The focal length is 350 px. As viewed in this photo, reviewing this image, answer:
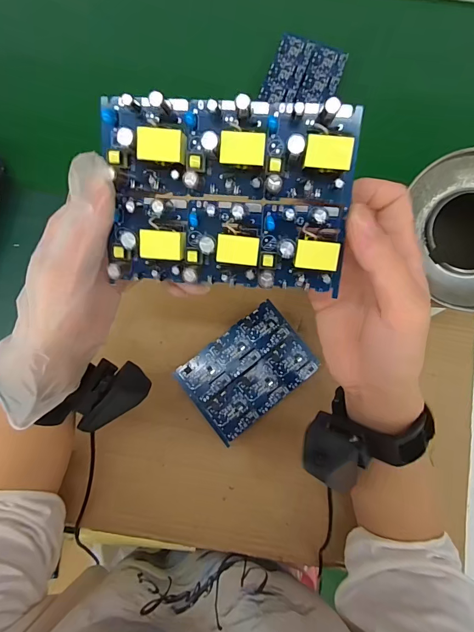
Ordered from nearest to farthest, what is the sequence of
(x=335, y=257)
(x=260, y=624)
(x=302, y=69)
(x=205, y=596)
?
(x=335, y=257), (x=260, y=624), (x=205, y=596), (x=302, y=69)

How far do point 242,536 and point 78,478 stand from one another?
0.604 ft

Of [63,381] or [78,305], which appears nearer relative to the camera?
[78,305]

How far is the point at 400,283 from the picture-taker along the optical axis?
168 millimetres

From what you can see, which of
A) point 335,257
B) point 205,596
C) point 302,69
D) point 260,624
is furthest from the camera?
point 302,69

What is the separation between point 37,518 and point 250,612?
7.54 inches

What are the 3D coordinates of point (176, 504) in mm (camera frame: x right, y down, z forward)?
(-64, 201, 368)

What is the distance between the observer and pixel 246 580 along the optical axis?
319 millimetres

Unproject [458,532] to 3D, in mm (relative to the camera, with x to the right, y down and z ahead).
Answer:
(242, 236, 376)

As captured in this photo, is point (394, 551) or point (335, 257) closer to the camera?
point (335, 257)

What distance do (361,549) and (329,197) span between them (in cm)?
29.5

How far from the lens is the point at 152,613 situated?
0.30m

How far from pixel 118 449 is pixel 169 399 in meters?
0.07

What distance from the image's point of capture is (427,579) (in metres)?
0.26

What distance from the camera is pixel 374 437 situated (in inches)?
9.41

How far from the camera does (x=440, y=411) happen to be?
415 mm

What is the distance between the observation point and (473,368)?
403 mm

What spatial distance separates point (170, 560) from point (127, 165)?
1.374 ft

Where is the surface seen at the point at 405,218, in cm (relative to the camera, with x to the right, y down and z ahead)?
(9.2, -5.3, 18.8)

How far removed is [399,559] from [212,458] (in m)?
0.19

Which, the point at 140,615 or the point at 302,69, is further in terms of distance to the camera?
the point at 302,69

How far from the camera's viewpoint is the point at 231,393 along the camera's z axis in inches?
14.73

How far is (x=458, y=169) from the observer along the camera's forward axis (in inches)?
12.28
